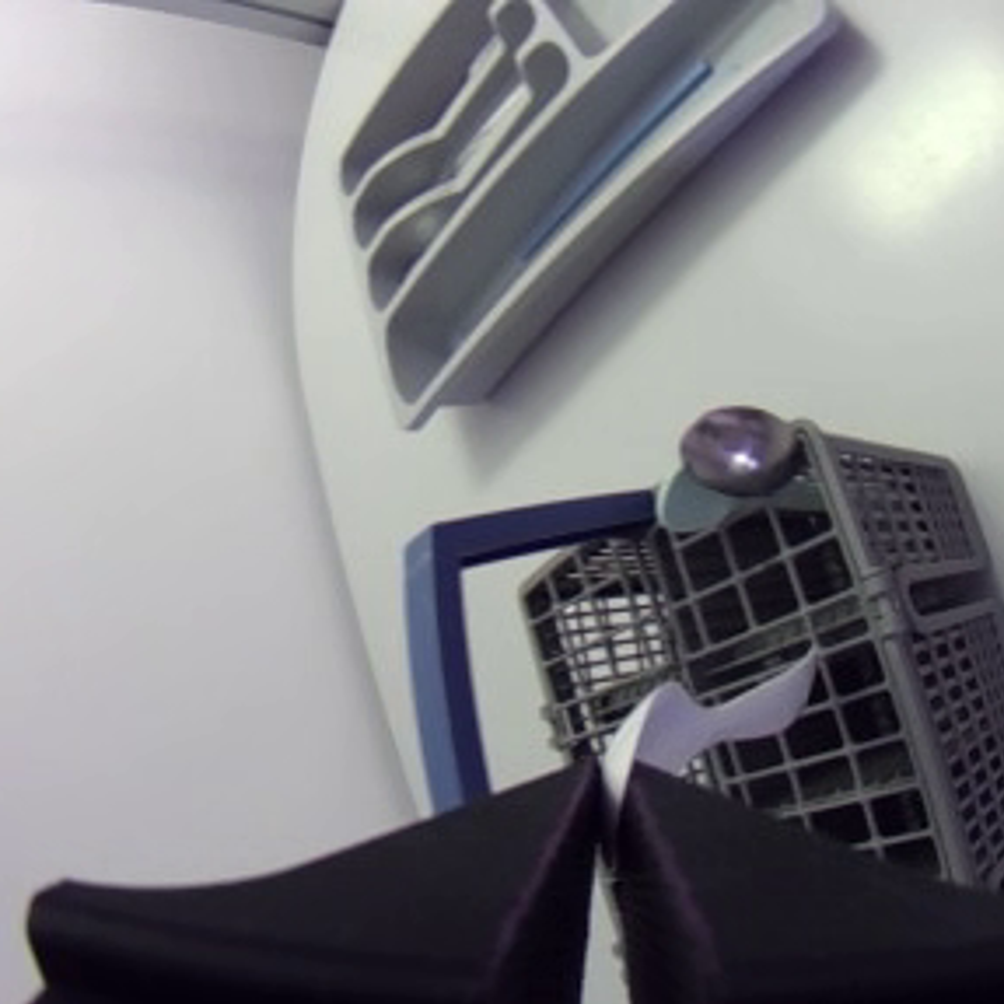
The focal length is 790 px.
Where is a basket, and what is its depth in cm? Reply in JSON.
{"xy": [900, 666], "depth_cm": 20.1}
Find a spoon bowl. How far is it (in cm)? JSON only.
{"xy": [739, 446], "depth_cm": 21.8}
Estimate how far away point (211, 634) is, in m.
0.60
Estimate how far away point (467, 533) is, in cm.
20.9
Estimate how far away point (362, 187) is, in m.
0.54
